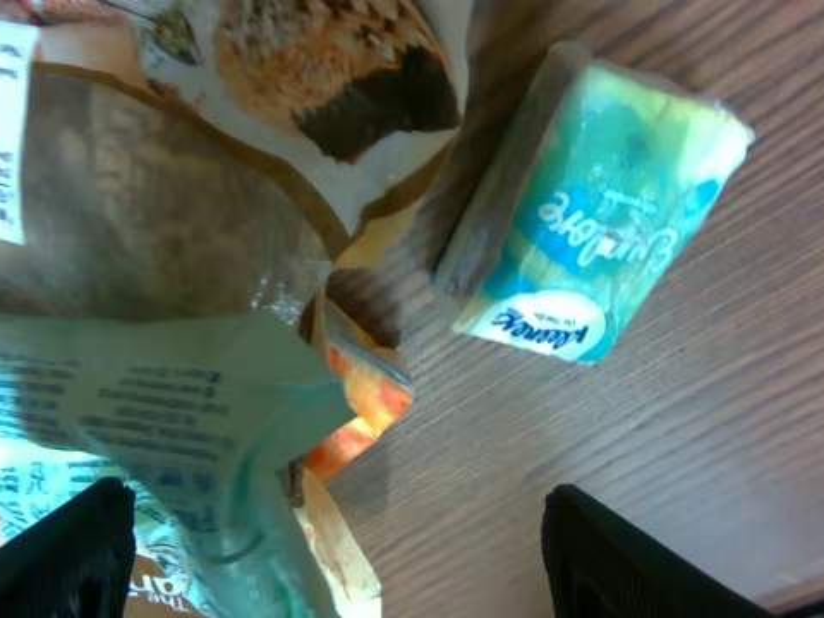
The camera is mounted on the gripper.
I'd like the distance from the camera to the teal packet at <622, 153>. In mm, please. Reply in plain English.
The camera sees the teal packet at <622, 153> at a depth of 124 mm.
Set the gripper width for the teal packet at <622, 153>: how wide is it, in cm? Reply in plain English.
A grasp on the teal packet at <622, 153> requires a jaw opening of about 5.1 cm.
